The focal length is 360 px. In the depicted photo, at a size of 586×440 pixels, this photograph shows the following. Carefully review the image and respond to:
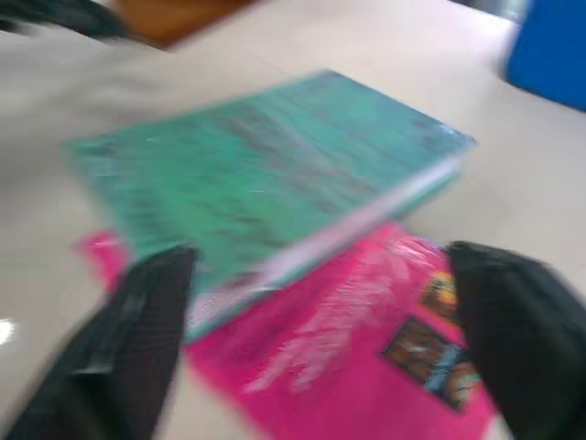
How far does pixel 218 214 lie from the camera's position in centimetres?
18.5

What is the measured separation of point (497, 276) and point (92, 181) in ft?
0.664

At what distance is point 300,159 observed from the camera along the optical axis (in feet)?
0.747

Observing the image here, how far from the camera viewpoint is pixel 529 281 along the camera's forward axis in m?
0.069

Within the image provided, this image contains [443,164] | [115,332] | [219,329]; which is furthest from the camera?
[443,164]

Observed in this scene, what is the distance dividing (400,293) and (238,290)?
0.085 meters

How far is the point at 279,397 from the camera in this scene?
0.150m

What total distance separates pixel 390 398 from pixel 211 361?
0.258 feet

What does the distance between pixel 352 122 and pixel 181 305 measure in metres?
0.210

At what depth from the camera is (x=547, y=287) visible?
67 millimetres

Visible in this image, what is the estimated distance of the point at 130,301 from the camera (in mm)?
67

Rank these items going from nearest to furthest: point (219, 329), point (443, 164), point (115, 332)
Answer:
point (115, 332), point (219, 329), point (443, 164)

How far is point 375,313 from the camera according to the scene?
0.179m

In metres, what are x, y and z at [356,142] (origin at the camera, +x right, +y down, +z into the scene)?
(0.045, -0.052, 0.244)

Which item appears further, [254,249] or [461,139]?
[461,139]

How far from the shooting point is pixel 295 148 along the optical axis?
23.4cm

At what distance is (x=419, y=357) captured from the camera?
165mm

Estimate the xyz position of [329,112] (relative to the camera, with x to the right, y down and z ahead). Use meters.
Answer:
(0.030, -0.080, 0.269)

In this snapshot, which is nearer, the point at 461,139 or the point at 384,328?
the point at 384,328

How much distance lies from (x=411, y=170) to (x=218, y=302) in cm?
14.4

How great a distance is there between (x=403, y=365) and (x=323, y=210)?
86 mm

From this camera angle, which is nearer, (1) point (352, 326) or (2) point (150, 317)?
(2) point (150, 317)

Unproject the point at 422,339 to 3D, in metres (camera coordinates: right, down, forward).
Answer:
(0.063, 0.058, 0.171)
